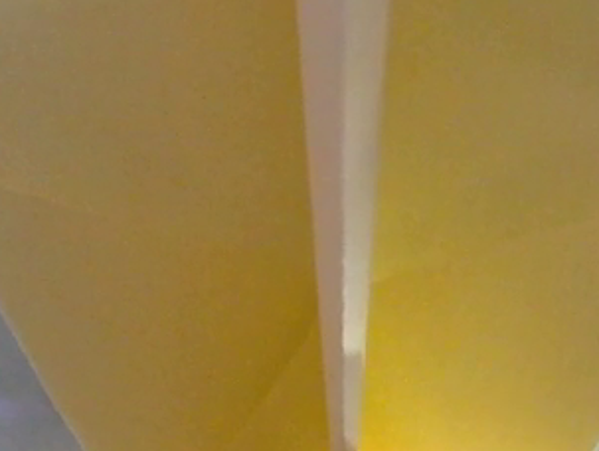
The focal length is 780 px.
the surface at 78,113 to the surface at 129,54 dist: 10 millimeters
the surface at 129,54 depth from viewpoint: 99 millimeters
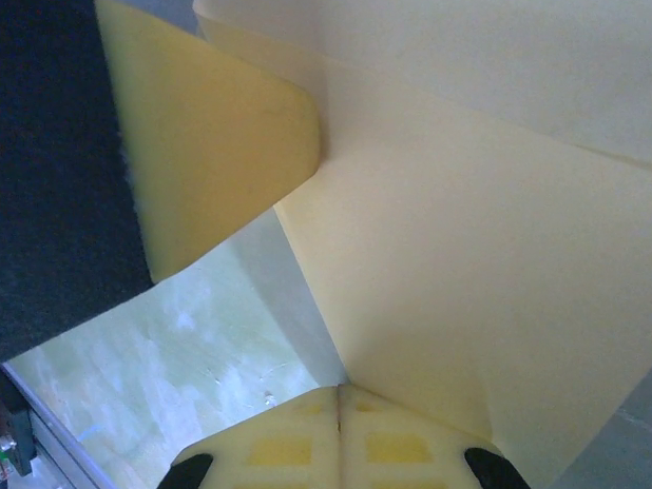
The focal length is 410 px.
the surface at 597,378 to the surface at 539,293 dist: 15 millimeters
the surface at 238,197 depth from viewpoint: 63 millimeters
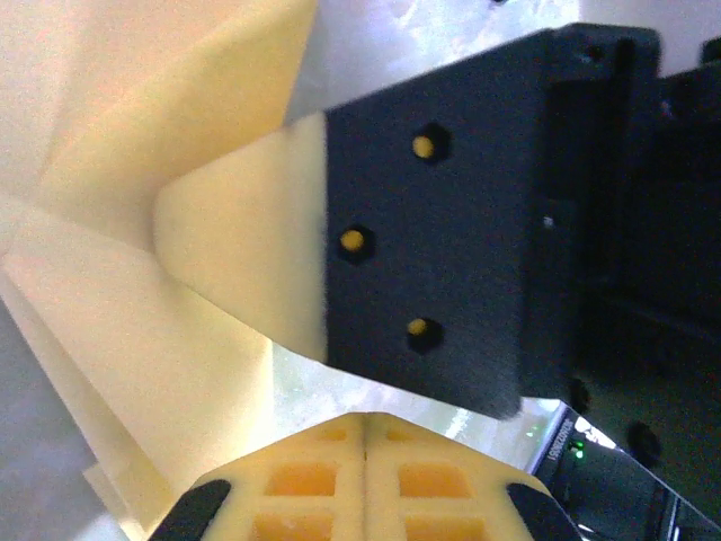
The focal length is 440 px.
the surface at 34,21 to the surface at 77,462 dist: 74 millimeters
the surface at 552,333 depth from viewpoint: 73 millimeters
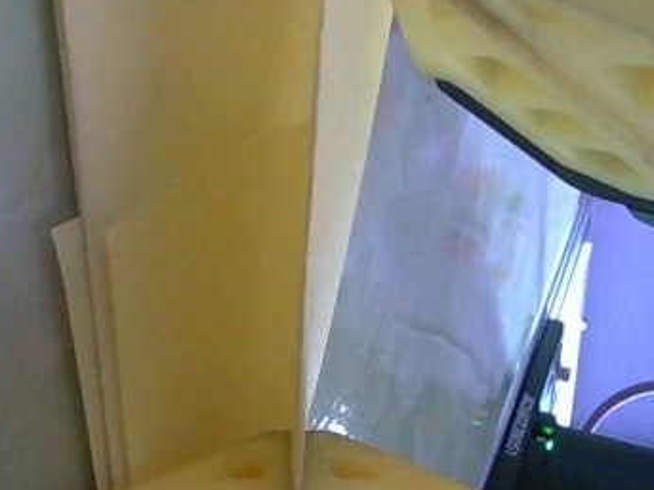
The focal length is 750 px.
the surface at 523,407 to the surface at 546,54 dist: 335 millimeters
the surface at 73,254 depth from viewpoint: 68 millimeters
